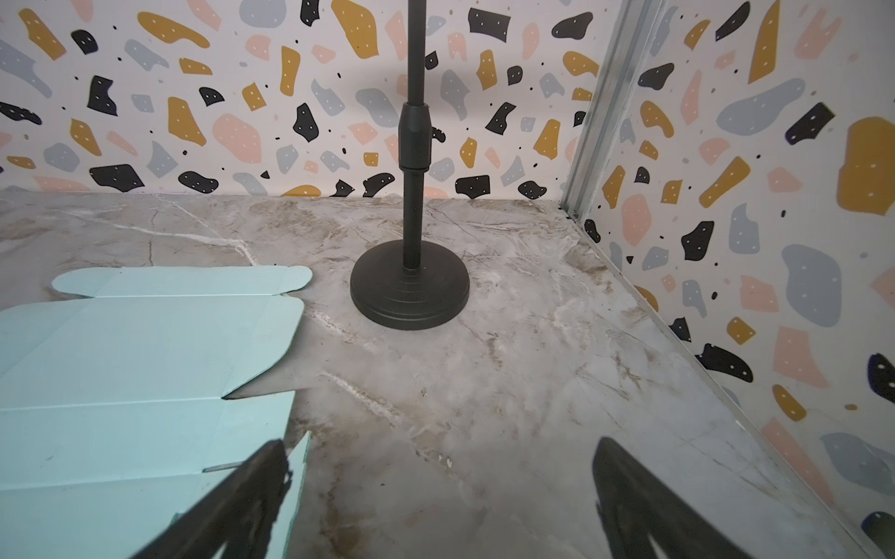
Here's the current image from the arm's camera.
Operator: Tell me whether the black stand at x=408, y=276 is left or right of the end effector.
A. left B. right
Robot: A
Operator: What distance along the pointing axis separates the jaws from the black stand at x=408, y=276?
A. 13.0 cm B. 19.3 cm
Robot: B
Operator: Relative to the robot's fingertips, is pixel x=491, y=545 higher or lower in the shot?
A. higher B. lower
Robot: B
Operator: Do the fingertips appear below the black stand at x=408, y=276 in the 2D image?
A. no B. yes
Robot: B
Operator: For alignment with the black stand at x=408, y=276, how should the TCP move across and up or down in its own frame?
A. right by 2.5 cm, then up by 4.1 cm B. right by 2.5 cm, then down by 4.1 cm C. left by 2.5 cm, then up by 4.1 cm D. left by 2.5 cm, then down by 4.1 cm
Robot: D
